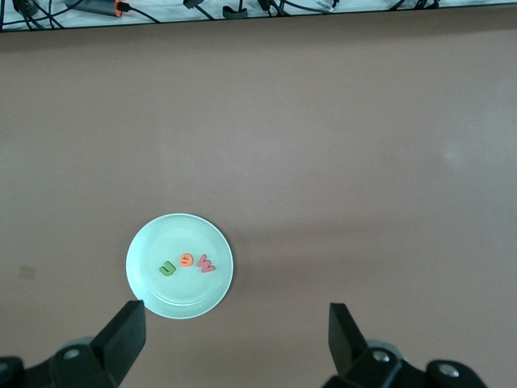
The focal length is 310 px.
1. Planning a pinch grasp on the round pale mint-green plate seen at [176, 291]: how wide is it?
Probably around 19.8 cm.
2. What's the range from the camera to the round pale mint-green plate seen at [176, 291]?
About 59.9 cm from the camera.
